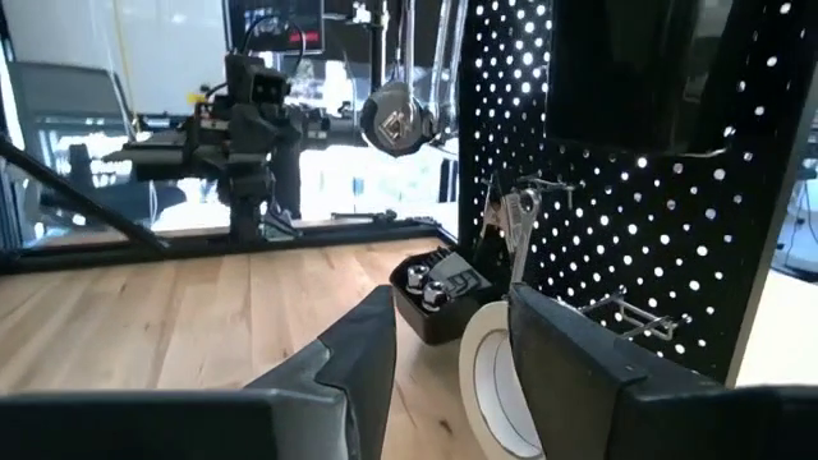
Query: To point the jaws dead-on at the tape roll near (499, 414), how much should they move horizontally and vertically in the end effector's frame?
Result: right 4.9 cm, down 17.3 cm
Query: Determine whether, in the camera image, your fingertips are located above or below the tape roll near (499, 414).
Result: above
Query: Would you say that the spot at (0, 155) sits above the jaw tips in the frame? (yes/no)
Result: yes
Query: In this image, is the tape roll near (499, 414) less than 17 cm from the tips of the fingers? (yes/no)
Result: no
